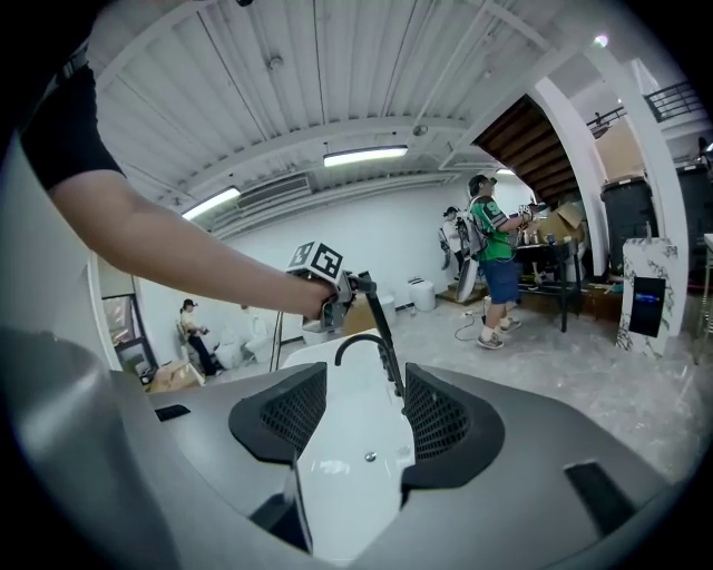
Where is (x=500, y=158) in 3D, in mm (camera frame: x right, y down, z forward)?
(2478, -2287, 2146)

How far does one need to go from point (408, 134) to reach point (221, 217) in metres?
3.640

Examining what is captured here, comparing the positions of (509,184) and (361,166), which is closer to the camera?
(361,166)

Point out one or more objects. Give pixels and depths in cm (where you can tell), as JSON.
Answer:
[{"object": "bathtub", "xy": [345, 478]}, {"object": "black faucet", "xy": [354, 341], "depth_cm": 56.7}]

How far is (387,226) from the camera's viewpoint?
11.111 ft

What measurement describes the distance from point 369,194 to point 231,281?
3.524 m

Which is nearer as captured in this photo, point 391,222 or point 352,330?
point 352,330

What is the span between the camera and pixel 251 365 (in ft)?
8.210

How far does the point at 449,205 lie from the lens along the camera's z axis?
3.547 meters

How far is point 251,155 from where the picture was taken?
1494mm

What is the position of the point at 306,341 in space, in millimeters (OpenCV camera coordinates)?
(-970, 965, 2638)

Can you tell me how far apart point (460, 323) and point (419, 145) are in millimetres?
2995

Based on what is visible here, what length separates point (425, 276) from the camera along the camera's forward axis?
11.689 feet

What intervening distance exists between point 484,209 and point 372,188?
90.76 inches

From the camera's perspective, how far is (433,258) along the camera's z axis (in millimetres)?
3570

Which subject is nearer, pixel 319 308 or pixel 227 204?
pixel 319 308

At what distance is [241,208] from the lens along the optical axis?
2389 millimetres

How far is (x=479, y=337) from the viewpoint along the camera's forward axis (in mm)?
1474
